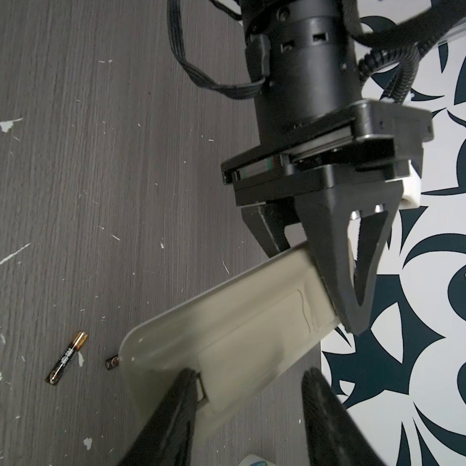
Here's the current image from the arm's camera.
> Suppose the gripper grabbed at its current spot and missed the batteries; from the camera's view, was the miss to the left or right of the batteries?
right
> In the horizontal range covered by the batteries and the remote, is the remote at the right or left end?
right
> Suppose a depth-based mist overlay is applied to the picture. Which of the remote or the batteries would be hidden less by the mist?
the remote
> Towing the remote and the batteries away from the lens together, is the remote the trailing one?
yes
